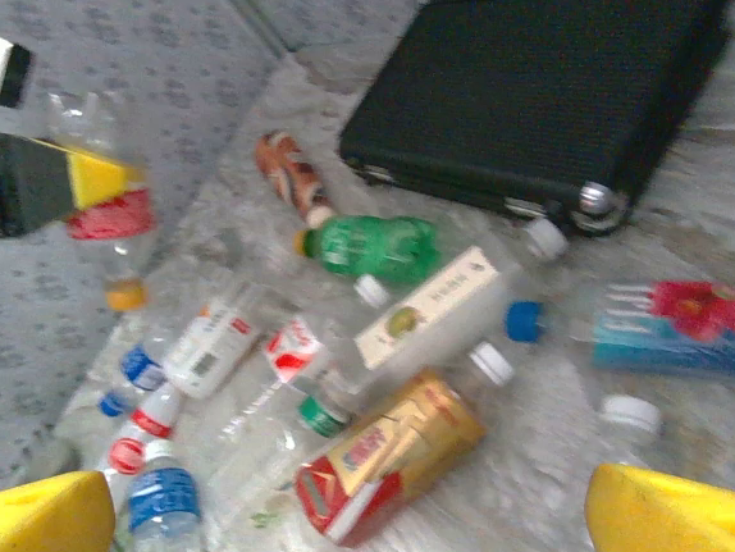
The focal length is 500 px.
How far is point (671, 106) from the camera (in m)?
0.361
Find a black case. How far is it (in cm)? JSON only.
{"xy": [529, 106], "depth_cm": 40.4}
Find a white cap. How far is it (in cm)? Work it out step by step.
Pixel: (487, 356)
Edge pixels: (476, 347), (508, 379)
Size in the image = sqrt((508 - 476)^2 + (379 - 347)^2) = 45 px
Physical size ≈ 3.2 cm
Distance = focal length * physical size / size in the image = 500 * 3.2 / 45 = 35.6 cm
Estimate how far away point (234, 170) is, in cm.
75.6
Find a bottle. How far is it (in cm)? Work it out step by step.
Pixel: (165, 506)
Edge pixels: (129, 527), (199, 521)
Size in the image = sqrt((199 - 129)^2 + (527 - 521)^2) = 70 px
Physical size ≈ 6.5 cm
Distance = focal length * physical size / size in the image = 500 * 6.5 / 70 = 46.4 cm
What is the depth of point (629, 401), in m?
0.308
